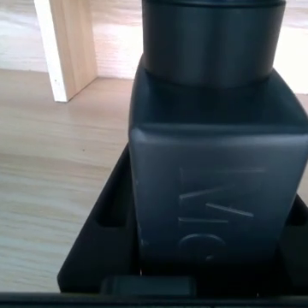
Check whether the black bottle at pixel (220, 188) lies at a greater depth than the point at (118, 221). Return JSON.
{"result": false}

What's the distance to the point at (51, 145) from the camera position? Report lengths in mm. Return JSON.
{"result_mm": 277}

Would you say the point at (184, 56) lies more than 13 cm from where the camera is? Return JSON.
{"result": false}

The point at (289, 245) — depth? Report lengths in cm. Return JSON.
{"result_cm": 7.4}

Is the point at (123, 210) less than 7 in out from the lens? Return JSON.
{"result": true}

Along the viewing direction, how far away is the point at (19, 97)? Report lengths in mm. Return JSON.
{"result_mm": 378}

